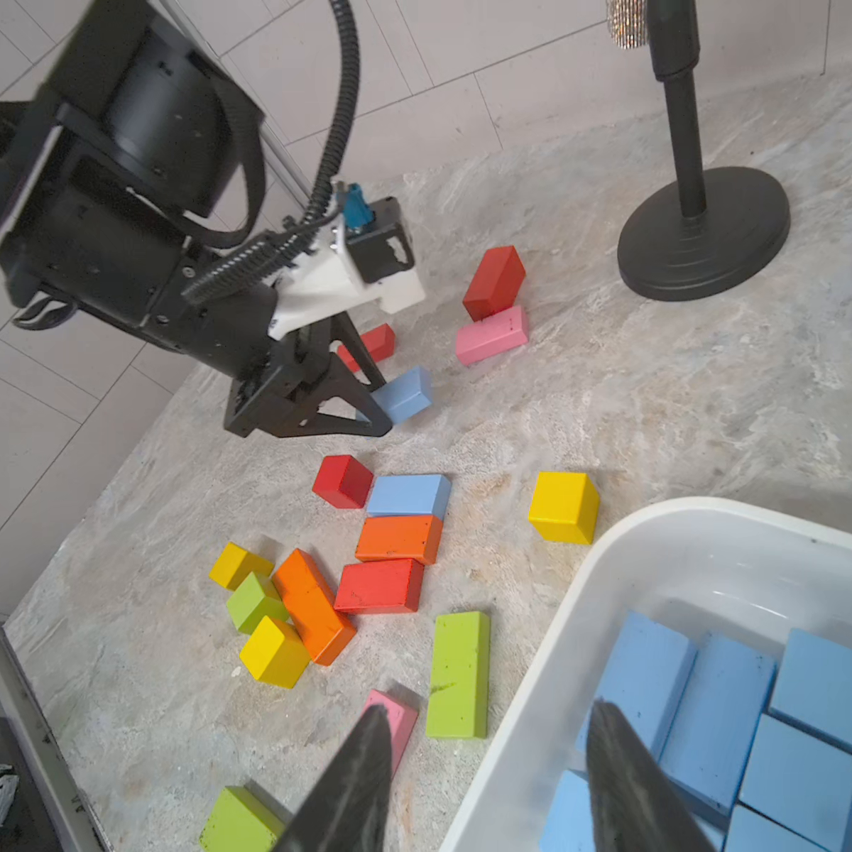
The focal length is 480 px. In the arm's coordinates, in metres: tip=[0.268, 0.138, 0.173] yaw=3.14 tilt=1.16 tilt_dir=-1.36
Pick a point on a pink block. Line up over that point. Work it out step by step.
Pink block: pixel (493, 335)
Going straight down, the gripper lands at: (654, 792)
Gap right in the image ≈ -0.067 m
Gap up in the image ≈ 0.295 m
Image right, in the arm's axes = (cos(yaw), sin(yaw)) = (cos(3.14), sin(3.14)) = (-1.000, 0.002)
Image up, in the arm's axes = (-sin(yaw), cos(yaw)) = (-0.002, -1.000)
Move = gap right * image right + gap up * image up = -0.067 * (-1.000, 0.002) + 0.295 * (-0.002, -1.000) = (0.066, -0.295) m
New position = tip + move = (0.268, 0.138) + (0.066, -0.295) = (0.334, -0.157) m
Length of the move = sqrt(0.066^2 + (-0.295)^2) = 0.302 m
Lined up to begin with (within 0.02 m)? 0.302 >= 0.02, so no
